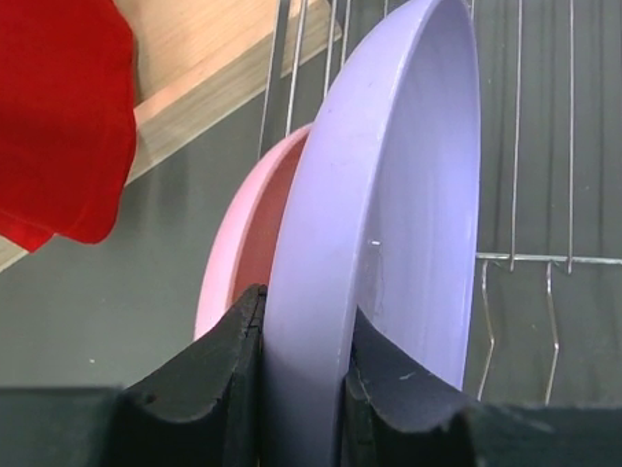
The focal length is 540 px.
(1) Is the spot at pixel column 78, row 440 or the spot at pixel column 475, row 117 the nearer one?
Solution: Weighing the spot at pixel column 78, row 440 against the spot at pixel column 475, row 117 for camera distance, the nearer is the spot at pixel column 78, row 440.
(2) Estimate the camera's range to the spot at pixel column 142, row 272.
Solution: From the lens, the spot at pixel column 142, row 272 is about 43.2 cm away.
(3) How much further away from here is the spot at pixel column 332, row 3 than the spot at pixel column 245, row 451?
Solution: The distance from the camera to the spot at pixel column 332, row 3 exceeds that to the spot at pixel column 245, row 451 by 31.8 cm.
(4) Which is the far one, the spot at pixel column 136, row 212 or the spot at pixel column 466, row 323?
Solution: In this photo, of the spot at pixel column 136, row 212 and the spot at pixel column 466, row 323, the more distant one is the spot at pixel column 136, row 212.
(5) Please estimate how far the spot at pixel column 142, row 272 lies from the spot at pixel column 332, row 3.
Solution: Going straight from the spot at pixel column 142, row 272 to the spot at pixel column 332, row 3 covers 25.8 cm.
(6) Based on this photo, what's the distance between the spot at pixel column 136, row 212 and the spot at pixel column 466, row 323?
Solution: The spot at pixel column 136, row 212 and the spot at pixel column 466, row 323 sit about 29.9 cm from each other.
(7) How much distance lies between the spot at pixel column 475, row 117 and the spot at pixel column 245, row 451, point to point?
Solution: The spot at pixel column 475, row 117 and the spot at pixel column 245, row 451 are 17.8 cm apart.
